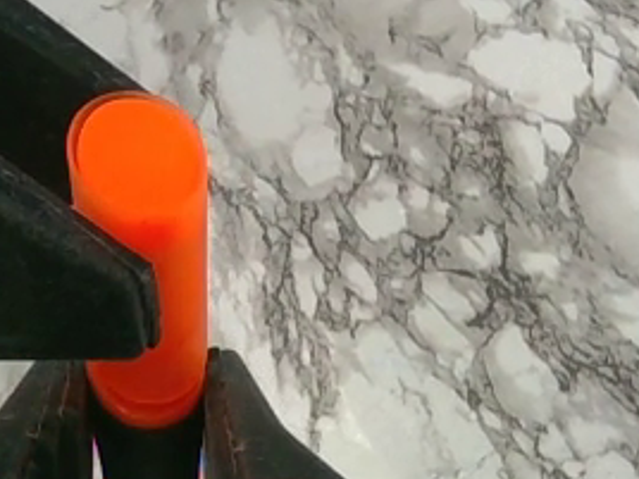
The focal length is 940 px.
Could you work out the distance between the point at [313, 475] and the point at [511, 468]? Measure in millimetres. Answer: approx 278 millimetres
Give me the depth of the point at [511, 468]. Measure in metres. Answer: 0.354 metres.
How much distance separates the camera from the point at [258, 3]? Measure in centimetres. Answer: 49.1 centimetres from the camera.
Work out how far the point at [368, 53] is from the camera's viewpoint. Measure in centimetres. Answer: Maybe 46.1 centimetres.
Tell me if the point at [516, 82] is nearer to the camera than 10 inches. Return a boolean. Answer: false
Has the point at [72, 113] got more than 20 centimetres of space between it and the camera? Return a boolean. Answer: false
